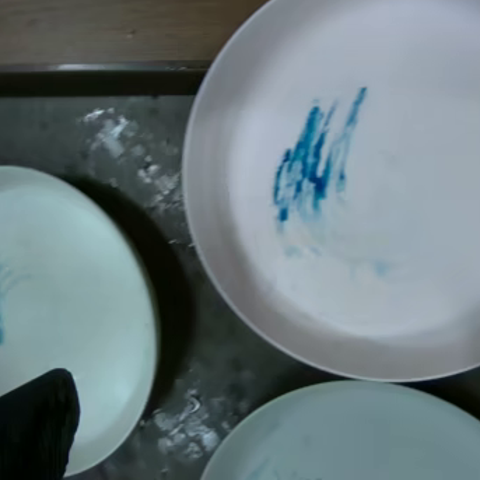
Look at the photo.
11 inches forward along the gripper axis — would that still leave it short of the round white shallow plate located at (21, 297)? Reply YES or NO. -> NO
Give the horizontal offset in the image from the fingertips to the round white shallow plate located at (21, 297). Tell me briefly. -> Just about 6.7 inches to the left.
